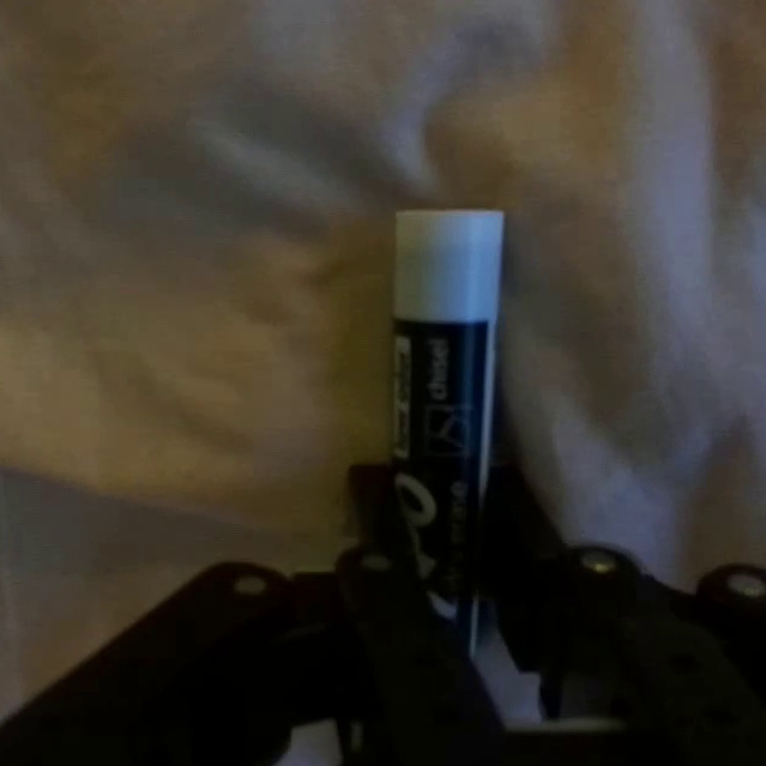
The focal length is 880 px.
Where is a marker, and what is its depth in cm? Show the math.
Pixel: (446, 375)
Opposite edges: (394, 425), (493, 429)
Span in the image = √((493 − 394)² + (429 − 425)²) = 99 px
True span ≈ 1.7 cm
Distance = focal length × true span ÷ span in the image = 880 × 1.7 ÷ 99 = 15.1 cm
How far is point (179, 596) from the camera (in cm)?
11.9
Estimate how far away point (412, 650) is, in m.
0.099
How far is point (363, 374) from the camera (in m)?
0.173
